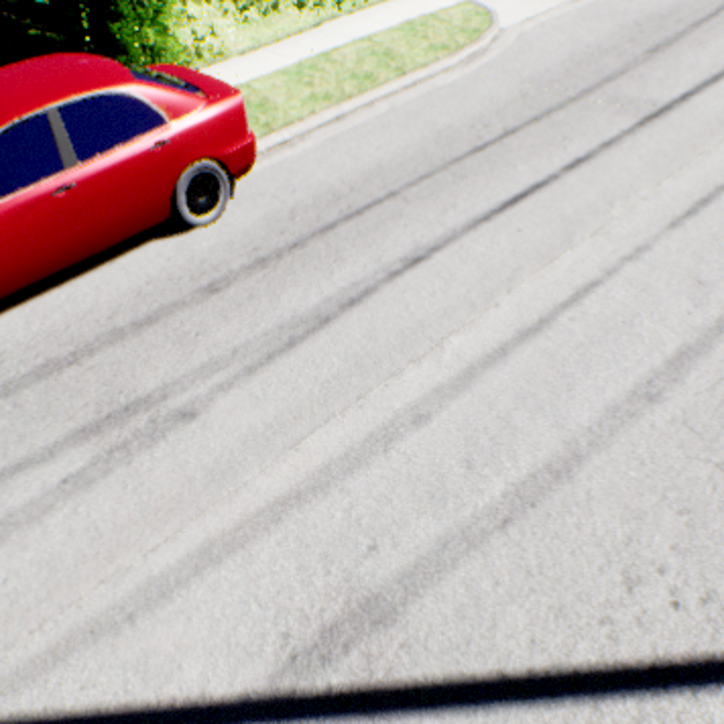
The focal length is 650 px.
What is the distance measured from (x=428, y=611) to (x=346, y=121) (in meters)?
7.75

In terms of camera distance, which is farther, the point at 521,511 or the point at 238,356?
the point at 238,356

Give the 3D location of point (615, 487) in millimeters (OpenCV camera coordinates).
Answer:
(1728, 882, 4470)

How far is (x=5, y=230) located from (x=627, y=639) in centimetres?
598

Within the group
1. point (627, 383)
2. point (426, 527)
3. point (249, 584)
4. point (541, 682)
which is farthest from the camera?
point (627, 383)

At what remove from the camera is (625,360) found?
549cm

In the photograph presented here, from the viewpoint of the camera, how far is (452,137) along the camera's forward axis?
912cm

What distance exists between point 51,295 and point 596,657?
596cm

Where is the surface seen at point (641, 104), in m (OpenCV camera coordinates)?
(3.74, -3.36, 9.57)

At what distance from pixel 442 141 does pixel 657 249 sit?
135 inches

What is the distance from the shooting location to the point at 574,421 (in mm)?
4965

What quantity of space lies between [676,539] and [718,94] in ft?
25.4

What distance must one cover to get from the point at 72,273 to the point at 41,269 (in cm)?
60

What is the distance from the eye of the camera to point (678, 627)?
3660mm

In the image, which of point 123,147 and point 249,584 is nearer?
point 249,584

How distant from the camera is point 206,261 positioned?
703 centimetres

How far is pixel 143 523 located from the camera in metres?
4.35

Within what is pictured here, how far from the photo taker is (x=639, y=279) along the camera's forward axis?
6.38 metres

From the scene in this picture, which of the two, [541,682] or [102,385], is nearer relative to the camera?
[541,682]

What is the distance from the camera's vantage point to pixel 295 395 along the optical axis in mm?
5319

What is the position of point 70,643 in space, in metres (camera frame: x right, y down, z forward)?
(-1.77, 1.71, 3.66)

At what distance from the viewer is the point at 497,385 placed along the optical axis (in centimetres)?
532

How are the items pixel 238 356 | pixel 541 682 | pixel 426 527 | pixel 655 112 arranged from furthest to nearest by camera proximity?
pixel 655 112
pixel 238 356
pixel 426 527
pixel 541 682
